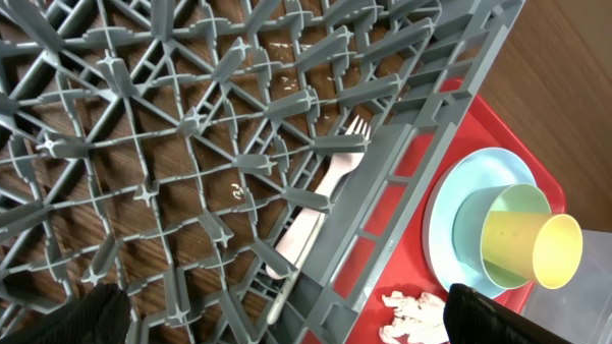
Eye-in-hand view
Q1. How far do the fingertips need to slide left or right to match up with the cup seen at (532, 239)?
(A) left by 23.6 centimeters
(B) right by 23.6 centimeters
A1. (B) right by 23.6 centimeters

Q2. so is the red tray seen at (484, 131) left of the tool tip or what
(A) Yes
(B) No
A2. (B) No

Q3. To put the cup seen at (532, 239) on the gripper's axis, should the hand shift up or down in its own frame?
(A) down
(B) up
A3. (A) down

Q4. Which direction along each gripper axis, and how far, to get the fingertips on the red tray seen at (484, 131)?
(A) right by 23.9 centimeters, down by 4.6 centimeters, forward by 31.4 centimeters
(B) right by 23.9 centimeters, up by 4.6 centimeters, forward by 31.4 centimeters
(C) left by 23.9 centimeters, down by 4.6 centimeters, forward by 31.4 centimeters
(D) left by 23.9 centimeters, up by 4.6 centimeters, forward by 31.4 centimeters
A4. (A) right by 23.9 centimeters, down by 4.6 centimeters, forward by 31.4 centimeters

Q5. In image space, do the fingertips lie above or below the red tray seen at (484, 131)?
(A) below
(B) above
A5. (A) below

